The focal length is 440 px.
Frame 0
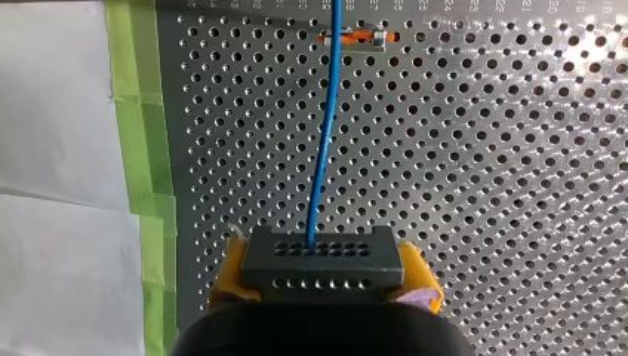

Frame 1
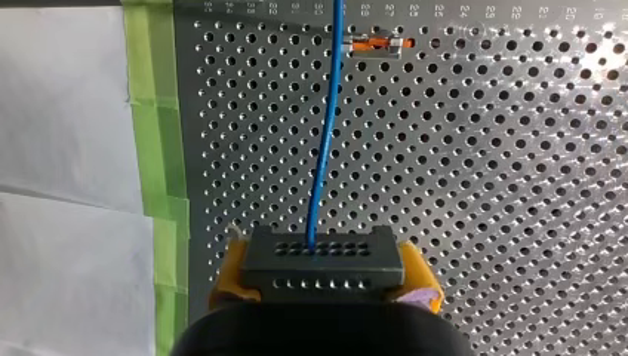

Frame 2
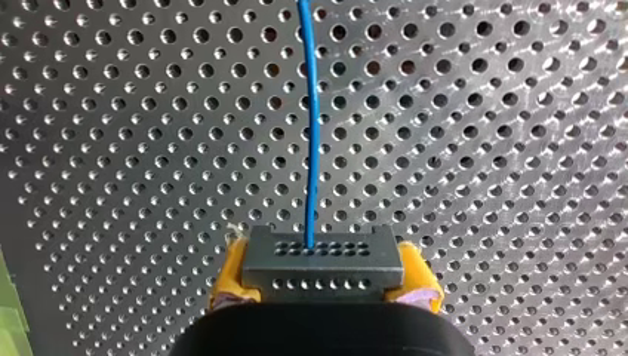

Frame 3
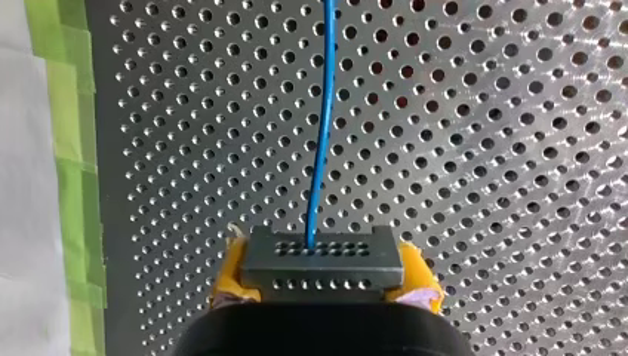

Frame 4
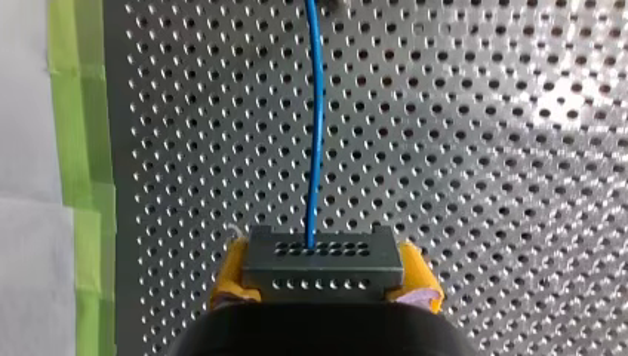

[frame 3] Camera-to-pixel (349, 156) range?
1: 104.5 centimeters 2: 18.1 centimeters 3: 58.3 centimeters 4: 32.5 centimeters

4

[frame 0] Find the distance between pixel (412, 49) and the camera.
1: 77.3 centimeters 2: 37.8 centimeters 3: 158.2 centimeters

2

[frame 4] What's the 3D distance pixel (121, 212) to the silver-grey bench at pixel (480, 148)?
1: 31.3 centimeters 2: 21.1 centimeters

1

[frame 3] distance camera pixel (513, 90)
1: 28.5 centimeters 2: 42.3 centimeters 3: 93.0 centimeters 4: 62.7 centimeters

1

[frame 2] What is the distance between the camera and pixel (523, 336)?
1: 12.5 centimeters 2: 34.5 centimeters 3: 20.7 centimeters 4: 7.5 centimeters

2

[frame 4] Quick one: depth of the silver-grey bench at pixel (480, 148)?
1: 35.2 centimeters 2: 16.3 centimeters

1

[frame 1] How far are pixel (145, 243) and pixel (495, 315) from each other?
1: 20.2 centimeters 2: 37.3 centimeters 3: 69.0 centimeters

2

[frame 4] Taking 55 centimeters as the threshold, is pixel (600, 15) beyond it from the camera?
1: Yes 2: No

2

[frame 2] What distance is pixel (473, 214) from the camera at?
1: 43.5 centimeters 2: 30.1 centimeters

2

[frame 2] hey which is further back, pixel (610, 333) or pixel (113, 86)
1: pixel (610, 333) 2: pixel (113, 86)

1

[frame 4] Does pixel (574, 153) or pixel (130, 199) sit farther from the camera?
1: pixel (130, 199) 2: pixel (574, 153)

1

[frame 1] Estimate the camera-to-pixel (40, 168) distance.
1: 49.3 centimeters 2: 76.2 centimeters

1

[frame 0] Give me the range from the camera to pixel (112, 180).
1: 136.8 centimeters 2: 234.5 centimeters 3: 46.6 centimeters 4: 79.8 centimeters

3

